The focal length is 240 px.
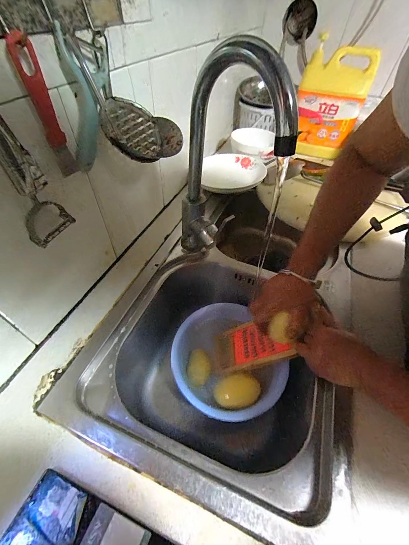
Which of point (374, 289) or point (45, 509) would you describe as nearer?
point (45, 509)

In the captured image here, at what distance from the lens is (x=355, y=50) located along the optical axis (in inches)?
24.02

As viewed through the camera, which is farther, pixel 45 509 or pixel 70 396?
pixel 70 396

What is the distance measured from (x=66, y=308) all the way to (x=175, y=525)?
12.03 inches

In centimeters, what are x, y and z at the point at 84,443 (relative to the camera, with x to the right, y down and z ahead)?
(-14.1, 20.1, 28.0)

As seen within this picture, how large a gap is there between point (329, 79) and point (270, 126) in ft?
0.582

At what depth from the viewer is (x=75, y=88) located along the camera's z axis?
28.0cm

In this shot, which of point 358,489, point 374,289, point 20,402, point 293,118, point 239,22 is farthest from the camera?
point 239,22

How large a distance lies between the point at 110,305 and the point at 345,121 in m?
0.787

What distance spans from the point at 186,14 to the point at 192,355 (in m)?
0.758

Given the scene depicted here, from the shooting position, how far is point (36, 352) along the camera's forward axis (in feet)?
1.126

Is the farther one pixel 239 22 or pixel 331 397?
pixel 239 22

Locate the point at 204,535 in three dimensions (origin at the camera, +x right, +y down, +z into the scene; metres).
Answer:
(0.000, 0.262, 0.237)

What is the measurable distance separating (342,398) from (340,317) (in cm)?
13.6

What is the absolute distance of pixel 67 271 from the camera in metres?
0.358

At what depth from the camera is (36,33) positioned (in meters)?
0.230

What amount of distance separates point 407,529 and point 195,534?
21.6 cm

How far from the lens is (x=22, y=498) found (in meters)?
0.243

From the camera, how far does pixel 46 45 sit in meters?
0.241

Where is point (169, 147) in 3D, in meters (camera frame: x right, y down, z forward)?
(-0.052, -0.186, 0.353)

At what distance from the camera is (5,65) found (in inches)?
8.46

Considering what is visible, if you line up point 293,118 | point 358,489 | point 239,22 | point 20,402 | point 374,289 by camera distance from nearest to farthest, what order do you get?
point 293,118 < point 358,489 < point 20,402 < point 374,289 < point 239,22

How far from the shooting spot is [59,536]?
225mm
